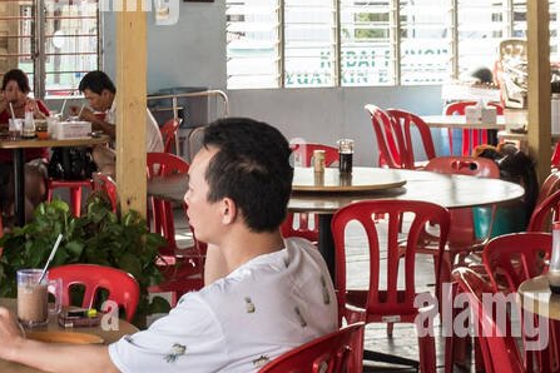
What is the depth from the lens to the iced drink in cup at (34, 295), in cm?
361.3
